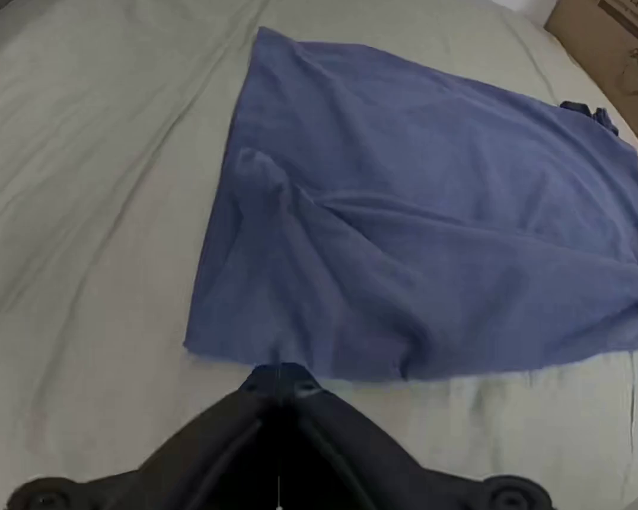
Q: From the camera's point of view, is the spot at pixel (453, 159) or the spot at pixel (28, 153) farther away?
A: The spot at pixel (453, 159)
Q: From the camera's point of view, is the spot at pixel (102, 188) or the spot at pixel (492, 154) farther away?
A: The spot at pixel (492, 154)
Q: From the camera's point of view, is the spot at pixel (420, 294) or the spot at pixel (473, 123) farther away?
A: The spot at pixel (473, 123)
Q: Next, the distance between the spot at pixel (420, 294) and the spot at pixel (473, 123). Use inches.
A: 9.0 inches
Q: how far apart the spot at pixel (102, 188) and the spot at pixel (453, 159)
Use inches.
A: 11.6 inches
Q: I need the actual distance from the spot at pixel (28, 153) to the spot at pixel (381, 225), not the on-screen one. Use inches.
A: 11.5 inches
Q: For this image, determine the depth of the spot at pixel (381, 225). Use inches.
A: 9.0 inches
